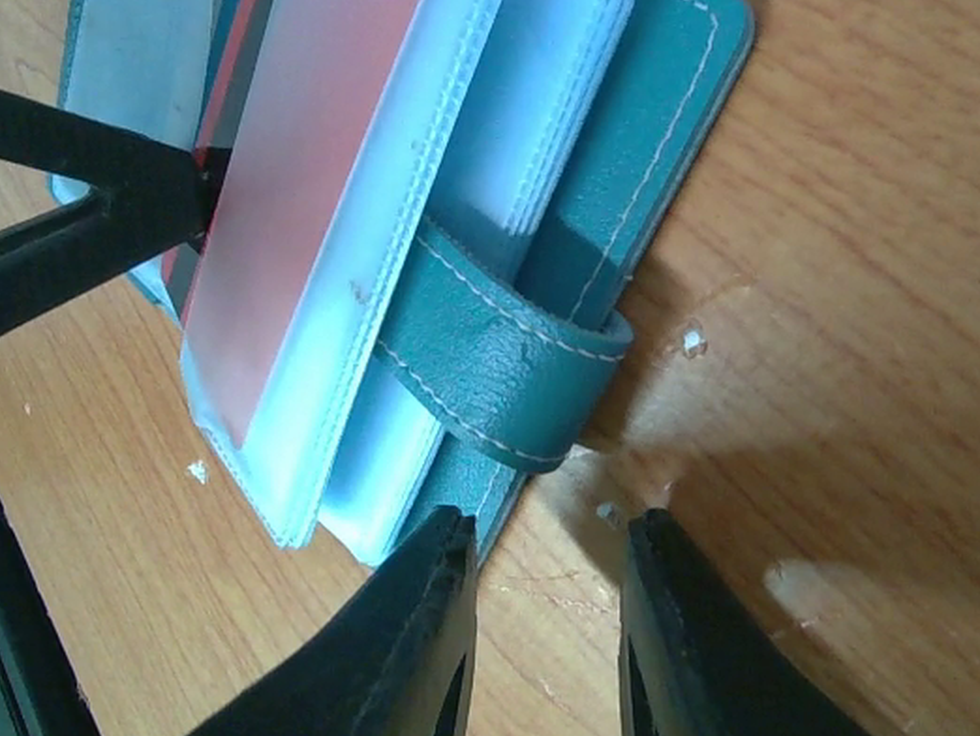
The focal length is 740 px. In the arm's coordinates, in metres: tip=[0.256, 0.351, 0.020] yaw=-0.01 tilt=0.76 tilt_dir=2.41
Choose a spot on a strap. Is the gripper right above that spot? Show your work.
Strap: at (507, 374)
Spot straight below the gripper: (594, 520)
Gap right in the picture: about -0.001 m
Gap up in the picture: about 0.022 m
Picture right, in the arm's axes = (cos(yaw), sin(yaw)) = (cos(-0.01), sin(-0.01)) = (1.000, -0.010)
Picture up, in the arm's axes = (-sin(yaw), cos(yaw)) = (0.010, 1.000)
Move = gap right * picture right + gap up * picture up = -0.001 * (1.000, -0.010) + 0.022 * (0.010, 1.000) = (-0.001, 0.022) m
Goal = tip + move = (0.256, 0.351) + (-0.001, 0.022) = (0.255, 0.373) m
Length of the move = sqrt((-0.001)^2 + 0.022^2) = 0.022 m
Lined up (within 0.02 m)? 0.022 >= 0.02, so no
